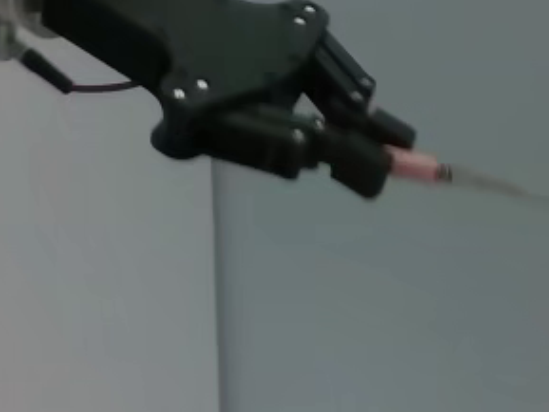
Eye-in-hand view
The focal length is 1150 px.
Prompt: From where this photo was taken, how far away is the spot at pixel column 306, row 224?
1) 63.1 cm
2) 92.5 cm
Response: 2

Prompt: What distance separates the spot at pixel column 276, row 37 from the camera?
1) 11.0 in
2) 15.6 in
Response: 2

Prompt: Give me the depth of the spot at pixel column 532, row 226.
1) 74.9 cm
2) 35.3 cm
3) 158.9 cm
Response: 1

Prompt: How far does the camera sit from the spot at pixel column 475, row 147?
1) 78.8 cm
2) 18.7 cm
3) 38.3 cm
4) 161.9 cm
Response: 1

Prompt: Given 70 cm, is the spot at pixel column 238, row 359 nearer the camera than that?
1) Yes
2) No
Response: 2

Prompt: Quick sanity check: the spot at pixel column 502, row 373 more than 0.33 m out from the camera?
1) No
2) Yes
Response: 2

